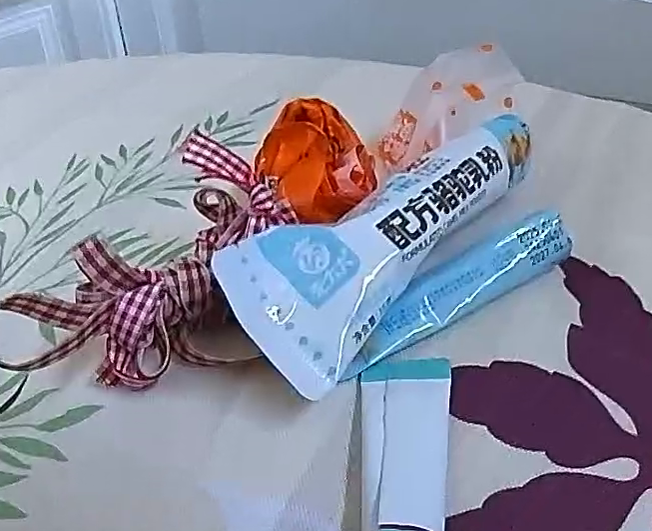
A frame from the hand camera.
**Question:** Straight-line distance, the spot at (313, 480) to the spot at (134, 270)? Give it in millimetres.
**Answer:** 75 millimetres

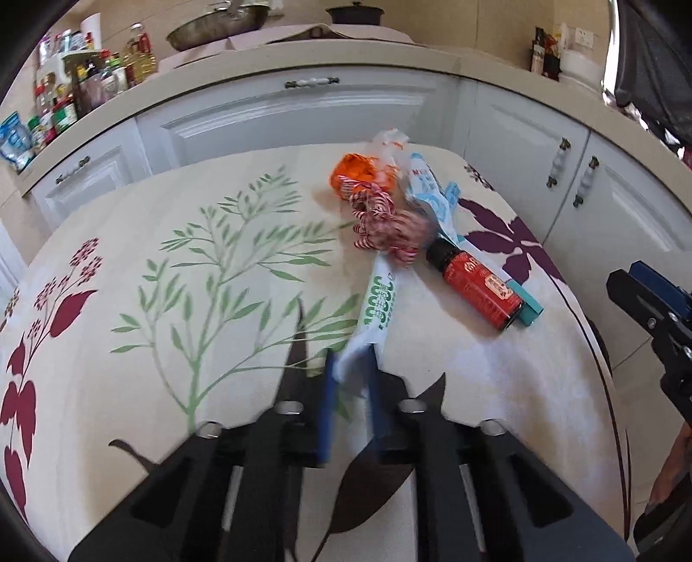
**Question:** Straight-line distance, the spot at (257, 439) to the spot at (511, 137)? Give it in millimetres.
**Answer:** 699 millimetres

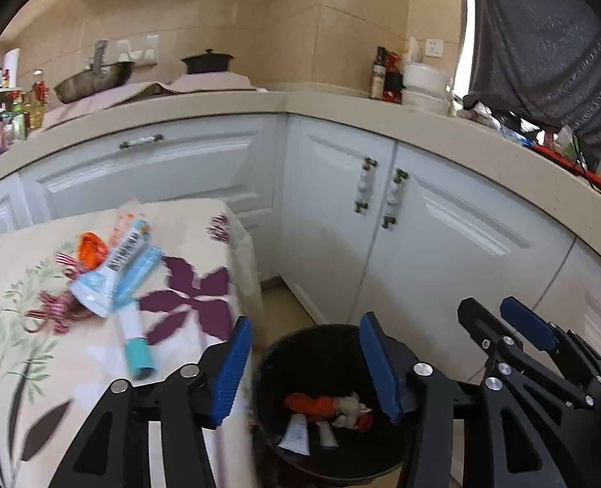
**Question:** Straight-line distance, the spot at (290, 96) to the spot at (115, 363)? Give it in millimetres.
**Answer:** 700 millimetres

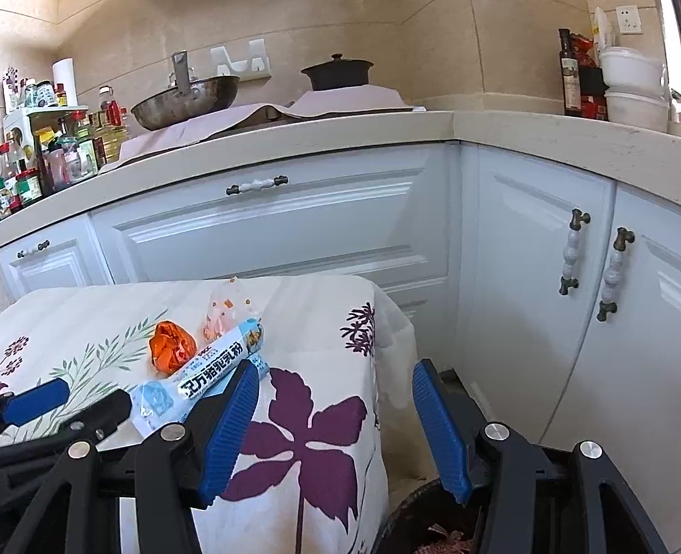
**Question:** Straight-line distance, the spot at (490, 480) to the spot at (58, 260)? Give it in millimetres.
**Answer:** 873 millimetres

